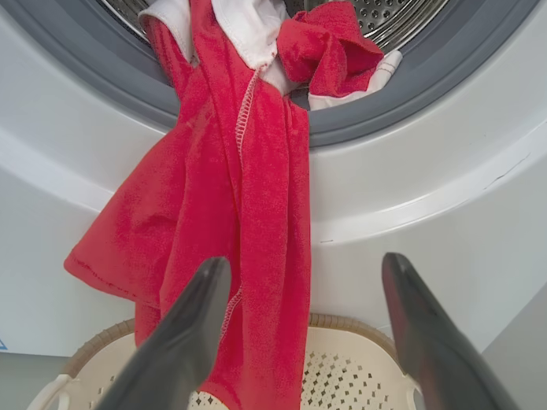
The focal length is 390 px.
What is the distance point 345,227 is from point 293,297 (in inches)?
2.53

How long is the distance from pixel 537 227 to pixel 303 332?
0.194 meters

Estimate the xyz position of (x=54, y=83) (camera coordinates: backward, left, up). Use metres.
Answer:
(-0.231, 0.125, 0.070)

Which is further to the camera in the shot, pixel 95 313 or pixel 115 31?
pixel 95 313

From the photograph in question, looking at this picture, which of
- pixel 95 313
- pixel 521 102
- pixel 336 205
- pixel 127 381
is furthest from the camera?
pixel 95 313

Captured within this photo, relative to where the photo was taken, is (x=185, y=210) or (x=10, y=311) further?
(x=10, y=311)

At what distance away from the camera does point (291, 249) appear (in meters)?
0.253

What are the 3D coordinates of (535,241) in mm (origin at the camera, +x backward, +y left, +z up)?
(-279, -207, -29)

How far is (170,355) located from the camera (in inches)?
2.93

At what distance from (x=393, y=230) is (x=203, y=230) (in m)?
0.136

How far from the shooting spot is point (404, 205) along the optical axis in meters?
0.269

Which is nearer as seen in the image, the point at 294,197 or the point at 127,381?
the point at 127,381

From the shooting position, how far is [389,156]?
0.830ft

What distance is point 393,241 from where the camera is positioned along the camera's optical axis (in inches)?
11.04

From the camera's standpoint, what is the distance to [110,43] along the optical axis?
24.5cm

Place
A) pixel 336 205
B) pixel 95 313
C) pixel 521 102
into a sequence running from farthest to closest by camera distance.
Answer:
1. pixel 95 313
2. pixel 336 205
3. pixel 521 102

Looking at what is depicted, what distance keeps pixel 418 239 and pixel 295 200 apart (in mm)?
107

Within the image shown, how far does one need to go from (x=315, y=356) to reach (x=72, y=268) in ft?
0.719

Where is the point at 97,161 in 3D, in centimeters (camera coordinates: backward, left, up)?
(-26.4, 11.4, 2.9)

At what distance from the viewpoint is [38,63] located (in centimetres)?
22.3

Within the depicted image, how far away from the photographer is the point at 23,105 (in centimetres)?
24.0

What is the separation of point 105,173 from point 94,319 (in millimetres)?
159

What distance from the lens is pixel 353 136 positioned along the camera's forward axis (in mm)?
246
